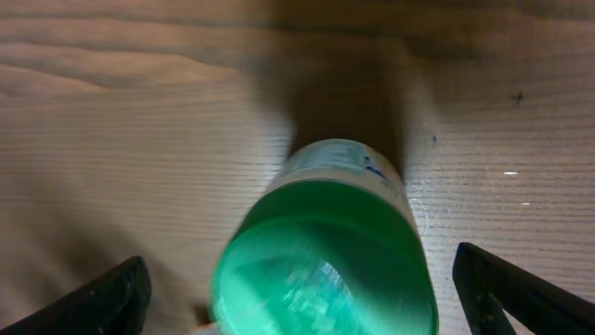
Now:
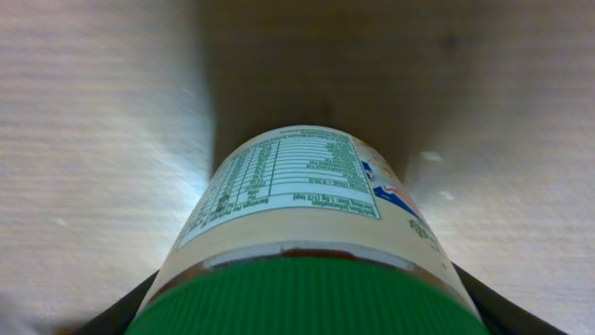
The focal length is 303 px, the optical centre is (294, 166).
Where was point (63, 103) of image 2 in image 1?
[262, 140]
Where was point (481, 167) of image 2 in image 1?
[548, 183]
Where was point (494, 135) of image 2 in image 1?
[556, 159]
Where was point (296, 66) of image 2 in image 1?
[412, 115]
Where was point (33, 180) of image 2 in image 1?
[228, 190]
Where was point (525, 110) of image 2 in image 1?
[579, 140]
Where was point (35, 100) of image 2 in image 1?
[245, 138]
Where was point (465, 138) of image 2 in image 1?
[533, 161]
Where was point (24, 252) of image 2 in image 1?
[206, 243]
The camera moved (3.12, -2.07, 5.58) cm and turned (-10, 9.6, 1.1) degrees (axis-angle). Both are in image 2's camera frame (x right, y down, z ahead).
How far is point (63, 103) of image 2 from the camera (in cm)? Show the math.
In image 1: (262, 140)
Lens distortion: small
Corrected for the turn = (262, 140) rotated by (10, -9.6, -1.1) degrees = (206, 85)
Parallax in x = 206 - 63 = 143 px
Pixels from centre = 206 - 294 = -88 px
Depth = (focal length * move right - pixels from centre * move ahead) / parallax = (303 * 3.12 - (-88) * 5.58) / 143 = (945.36 - (-491.04)) / 143 = 1436.4 / 143 = 10.0 cm
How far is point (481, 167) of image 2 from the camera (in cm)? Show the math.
In image 1: (548, 183)
Lens distortion: small
Corrected for the turn = (548, 183) rotated by (10, -9.6, -1.1) degrees = (473, 127)
Parallax in y = 127 - 167 = -40 px
Pixels from centre = 127 - 166 = -39 px
Depth = (focal length * move down - pixels from centre * move ahead) / parallax = (303 * (-2.07) - (-39) * 5.58) / (-40) = (-627.21 - (-217.62)) / (-40) = -409.59 / (-40) = 10.2 cm
